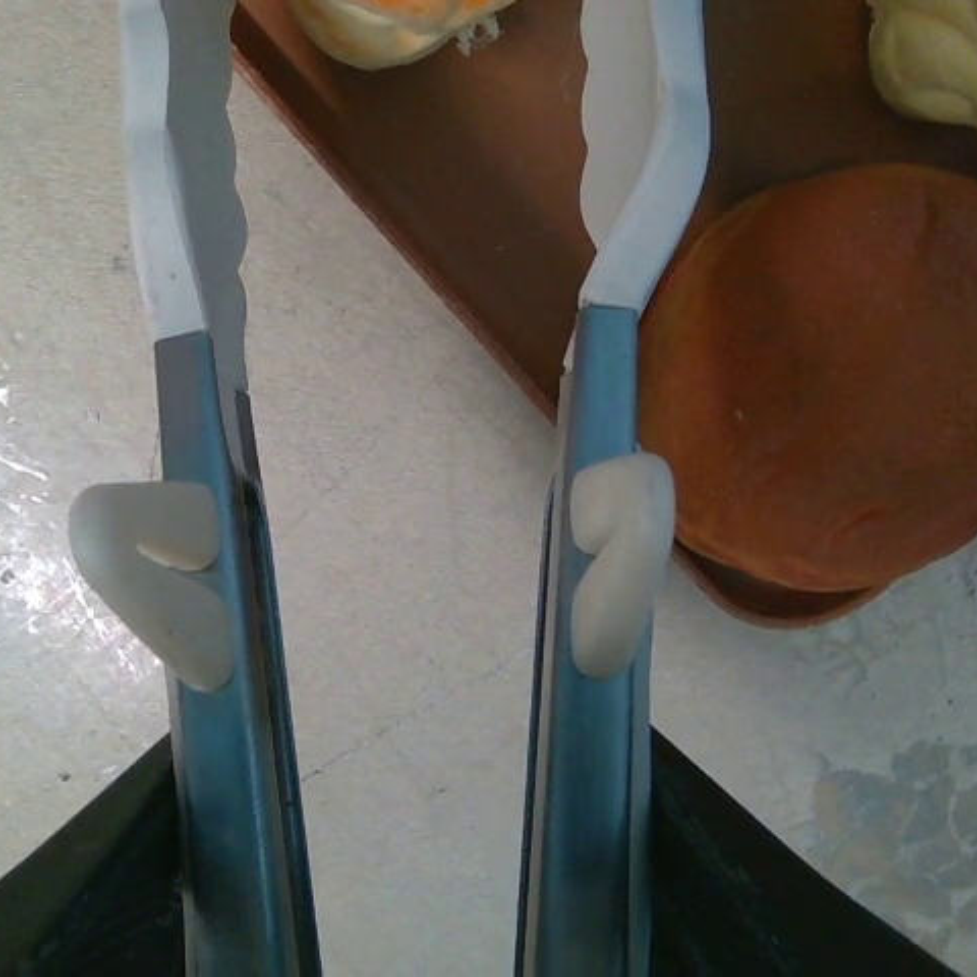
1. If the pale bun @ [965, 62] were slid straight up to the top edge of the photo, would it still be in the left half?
No.
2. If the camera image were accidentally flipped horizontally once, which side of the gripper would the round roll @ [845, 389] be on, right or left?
Left.
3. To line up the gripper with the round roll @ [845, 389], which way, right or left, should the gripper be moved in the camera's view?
Right.
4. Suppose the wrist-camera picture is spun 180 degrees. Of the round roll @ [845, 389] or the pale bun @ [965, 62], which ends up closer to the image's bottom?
The pale bun.
